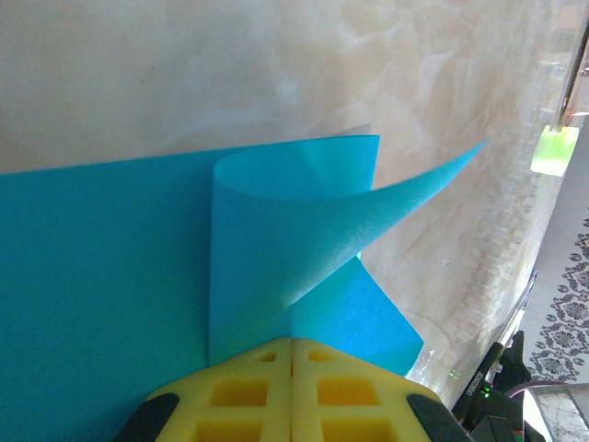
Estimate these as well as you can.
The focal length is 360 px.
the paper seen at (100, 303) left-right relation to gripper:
left
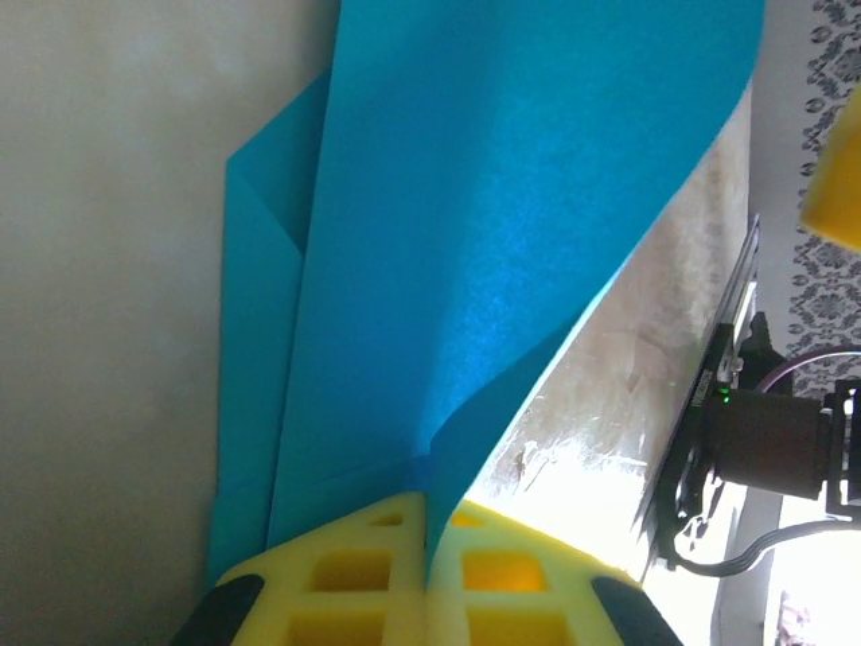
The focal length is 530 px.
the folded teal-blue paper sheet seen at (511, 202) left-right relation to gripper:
right
